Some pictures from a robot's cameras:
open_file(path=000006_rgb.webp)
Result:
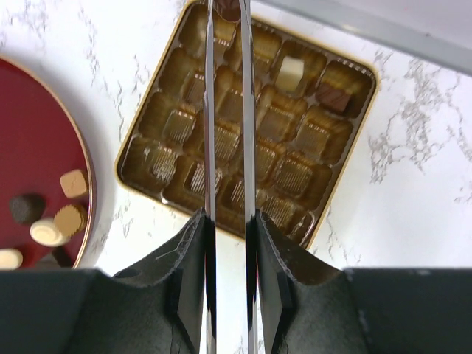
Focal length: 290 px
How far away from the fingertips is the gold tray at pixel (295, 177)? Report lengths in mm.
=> 156
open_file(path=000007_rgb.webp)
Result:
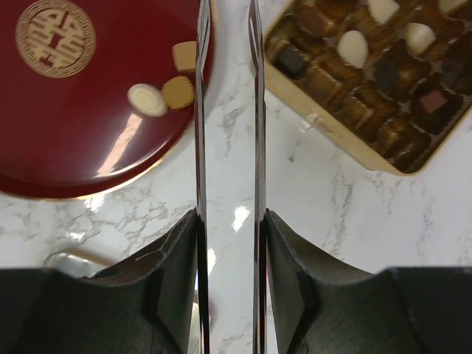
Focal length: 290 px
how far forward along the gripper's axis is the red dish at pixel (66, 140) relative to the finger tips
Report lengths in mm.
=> 129
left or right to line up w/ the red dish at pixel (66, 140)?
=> left
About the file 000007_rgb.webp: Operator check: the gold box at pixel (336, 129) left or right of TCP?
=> right
